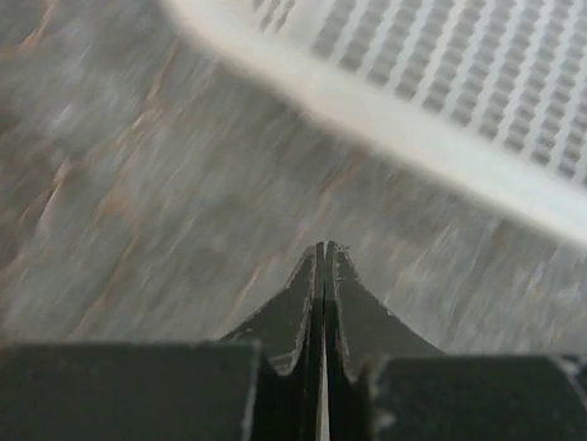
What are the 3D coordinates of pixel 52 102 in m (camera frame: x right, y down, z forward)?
(-0.107, -0.053, 0.227)

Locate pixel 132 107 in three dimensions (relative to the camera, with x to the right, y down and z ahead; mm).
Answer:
(-73, -52, 230)

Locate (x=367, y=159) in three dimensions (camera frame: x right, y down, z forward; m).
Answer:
(0.036, -0.030, 0.238)

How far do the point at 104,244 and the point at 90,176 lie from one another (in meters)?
0.031

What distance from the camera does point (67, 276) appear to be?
218 millimetres

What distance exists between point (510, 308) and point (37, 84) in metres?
0.242

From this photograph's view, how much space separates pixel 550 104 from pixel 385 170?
100 mm

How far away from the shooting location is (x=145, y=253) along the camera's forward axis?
22.2cm

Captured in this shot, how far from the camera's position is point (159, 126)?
230 millimetres

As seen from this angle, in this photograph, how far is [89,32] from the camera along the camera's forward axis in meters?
0.233

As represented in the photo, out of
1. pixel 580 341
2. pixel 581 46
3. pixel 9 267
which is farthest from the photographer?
pixel 581 46

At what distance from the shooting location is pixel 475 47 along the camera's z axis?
0.251m

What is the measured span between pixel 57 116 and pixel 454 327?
20.4 cm

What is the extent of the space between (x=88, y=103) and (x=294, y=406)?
8.48 inches

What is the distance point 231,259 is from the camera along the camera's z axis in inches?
8.87

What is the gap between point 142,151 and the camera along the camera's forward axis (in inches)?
8.98

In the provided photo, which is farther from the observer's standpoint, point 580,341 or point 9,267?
point 580,341

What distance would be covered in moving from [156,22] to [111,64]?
0.030m

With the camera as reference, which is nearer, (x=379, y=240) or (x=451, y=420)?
(x=451, y=420)

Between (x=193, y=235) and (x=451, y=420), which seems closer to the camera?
(x=451, y=420)

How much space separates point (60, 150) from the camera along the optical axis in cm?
22.4

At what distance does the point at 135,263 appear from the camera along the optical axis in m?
0.221

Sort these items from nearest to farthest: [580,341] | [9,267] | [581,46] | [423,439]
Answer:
[423,439]
[9,267]
[580,341]
[581,46]
